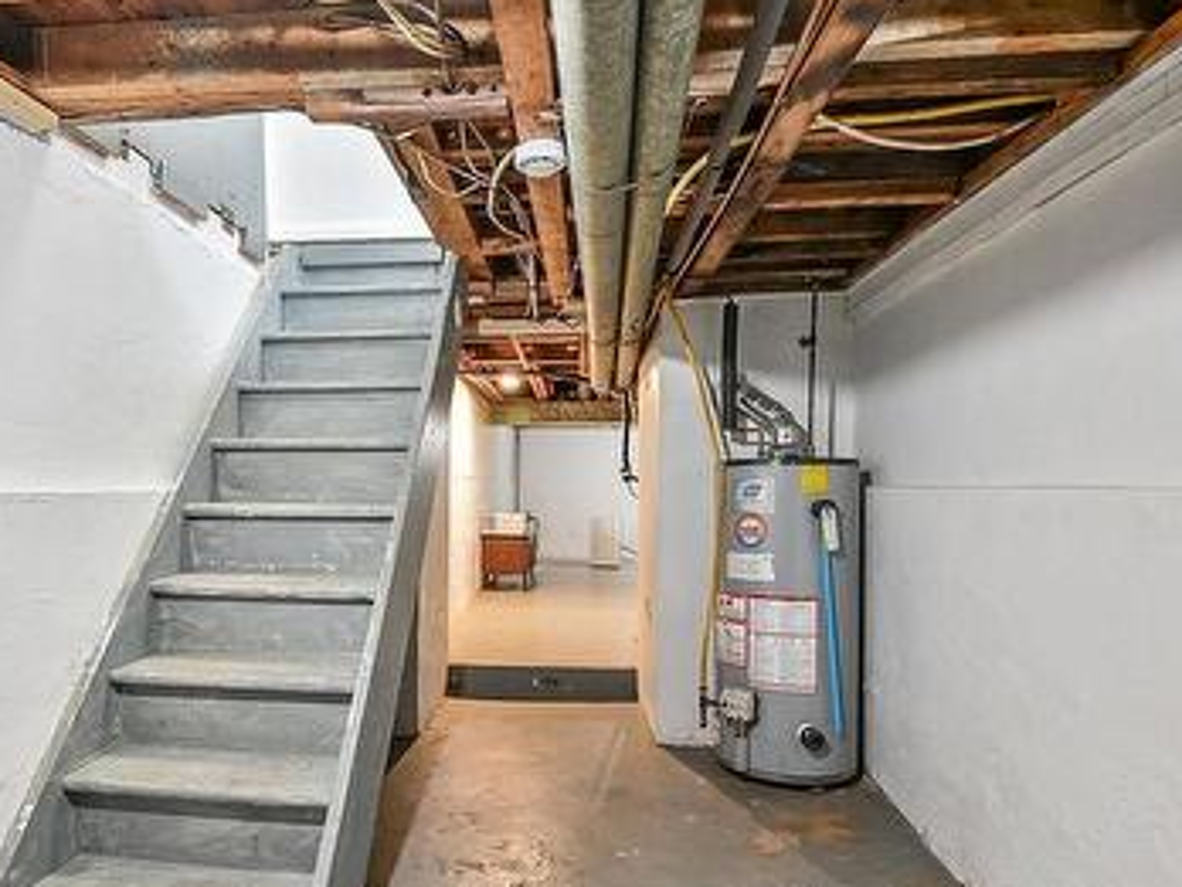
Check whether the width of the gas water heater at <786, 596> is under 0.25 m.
no
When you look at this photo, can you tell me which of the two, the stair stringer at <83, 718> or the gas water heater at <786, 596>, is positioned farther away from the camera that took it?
the gas water heater
